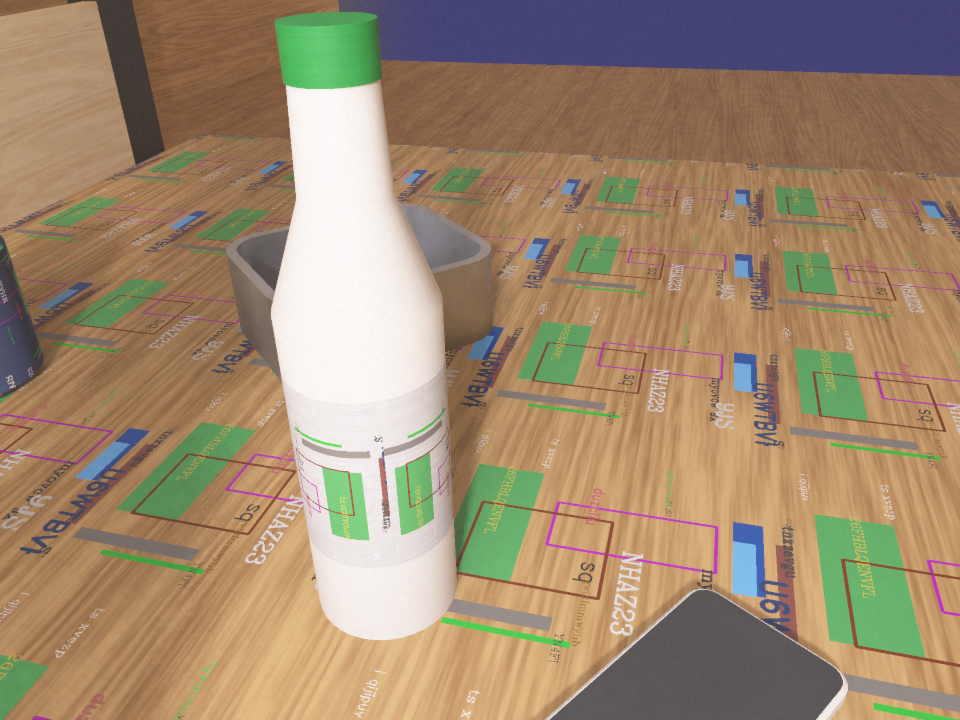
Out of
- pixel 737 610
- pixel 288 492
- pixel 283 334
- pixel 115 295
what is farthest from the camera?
pixel 115 295

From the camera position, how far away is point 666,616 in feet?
1.070

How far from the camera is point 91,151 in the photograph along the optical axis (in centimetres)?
101.2

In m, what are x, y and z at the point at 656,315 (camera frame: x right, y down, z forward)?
(0.124, -0.031, 0.571)

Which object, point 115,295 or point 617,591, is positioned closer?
point 617,591

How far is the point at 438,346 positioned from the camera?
0.284m

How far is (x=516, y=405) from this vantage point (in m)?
0.476

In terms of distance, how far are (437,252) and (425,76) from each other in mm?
4080

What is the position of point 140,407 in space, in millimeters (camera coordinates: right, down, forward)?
(-203, 28, 483)

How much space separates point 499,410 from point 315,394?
21.1 centimetres

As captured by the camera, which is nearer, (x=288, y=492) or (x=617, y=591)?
(x=617, y=591)

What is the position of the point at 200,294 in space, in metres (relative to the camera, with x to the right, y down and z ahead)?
(-0.213, -0.050, 0.618)

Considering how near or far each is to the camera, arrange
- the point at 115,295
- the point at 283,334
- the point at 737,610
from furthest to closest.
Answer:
the point at 115,295 → the point at 737,610 → the point at 283,334

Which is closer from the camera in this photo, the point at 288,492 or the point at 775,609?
the point at 775,609

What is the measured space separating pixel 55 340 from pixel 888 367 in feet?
1.804

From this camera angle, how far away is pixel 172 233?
731 mm

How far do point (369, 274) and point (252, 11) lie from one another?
15.467 ft

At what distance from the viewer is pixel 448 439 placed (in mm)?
311

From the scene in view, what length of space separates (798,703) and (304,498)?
0.196m

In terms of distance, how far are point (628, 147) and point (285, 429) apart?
2887 mm

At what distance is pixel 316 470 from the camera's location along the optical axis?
0.959 feet

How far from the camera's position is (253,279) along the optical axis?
0.499 meters

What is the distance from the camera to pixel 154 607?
13.68 inches
